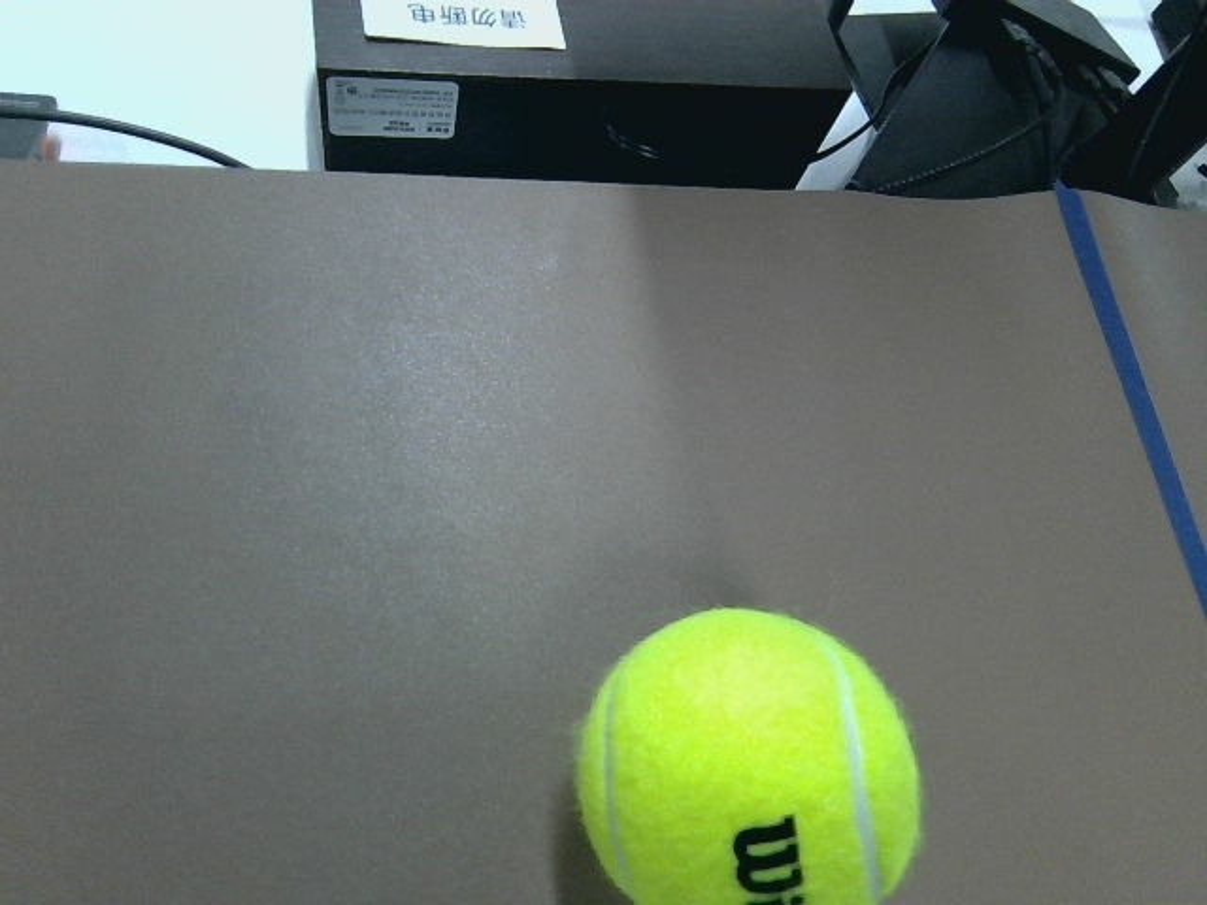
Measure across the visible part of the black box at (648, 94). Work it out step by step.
Real size ≈ 21.4 cm
Edge pixels: (319, 94), (847, 94)
Size in pixels = 847 - 319 = 528 px
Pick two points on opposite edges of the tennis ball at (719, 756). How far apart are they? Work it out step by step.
Real size ≈ 6.8 cm
Edge pixels: (578, 756), (913, 756)
Size in pixels = 913 - 578 = 335 px
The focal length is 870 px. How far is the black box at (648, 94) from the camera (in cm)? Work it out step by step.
Distance = focal length * real size / size in pixels = 870 * 21.4 / 528 = 35.3 cm
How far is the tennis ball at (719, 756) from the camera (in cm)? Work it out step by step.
Distance = focal length * real size / size in pixels = 870 * 6.8 / 335 = 17.7 cm
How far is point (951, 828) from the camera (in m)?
0.23
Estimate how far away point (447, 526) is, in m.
0.23
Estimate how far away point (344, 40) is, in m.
0.32
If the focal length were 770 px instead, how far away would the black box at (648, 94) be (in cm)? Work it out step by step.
Distance = focal length * real size / size in pixels = 770 * 21.4 / 528 = 31.2 cm
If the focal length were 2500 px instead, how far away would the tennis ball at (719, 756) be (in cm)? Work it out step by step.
Distance = focal length * real size / size in pixels = 2500 * 6.8 / 335 = 50.7 cm
